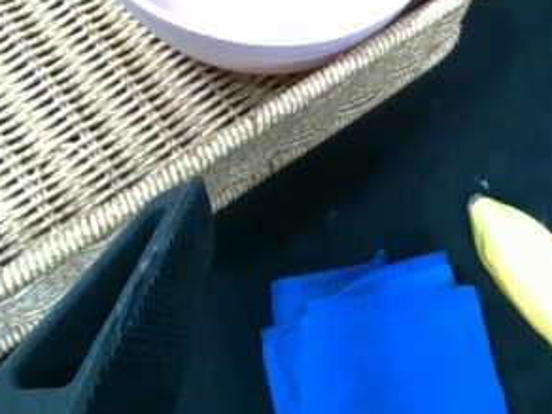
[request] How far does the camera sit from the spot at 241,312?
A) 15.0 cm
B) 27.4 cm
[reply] B)
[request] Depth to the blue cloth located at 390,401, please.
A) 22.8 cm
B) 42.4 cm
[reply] A)
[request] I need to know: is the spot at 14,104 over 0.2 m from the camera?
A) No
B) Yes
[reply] B)
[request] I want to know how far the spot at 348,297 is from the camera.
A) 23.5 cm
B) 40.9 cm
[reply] A)
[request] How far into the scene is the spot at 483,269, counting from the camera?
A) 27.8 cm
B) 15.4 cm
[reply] A)
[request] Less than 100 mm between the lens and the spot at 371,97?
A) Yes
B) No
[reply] B)
